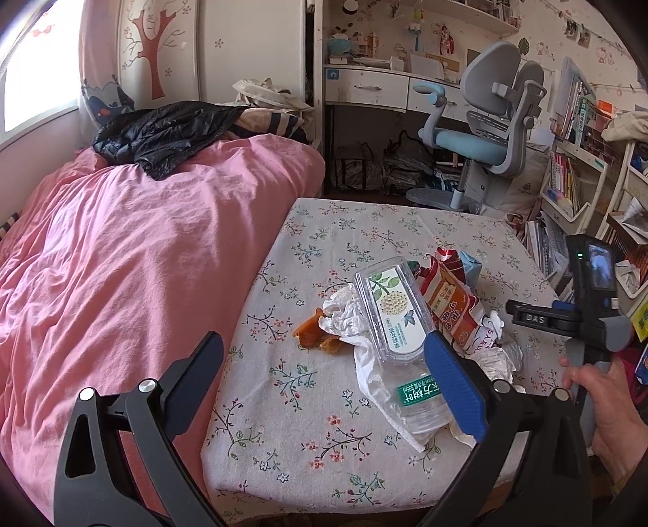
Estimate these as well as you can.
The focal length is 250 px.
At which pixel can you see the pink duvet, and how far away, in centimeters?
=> (122, 263), 23.8cm
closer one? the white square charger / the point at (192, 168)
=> no white square charger in view
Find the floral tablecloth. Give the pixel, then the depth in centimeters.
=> (324, 446), 17.0cm
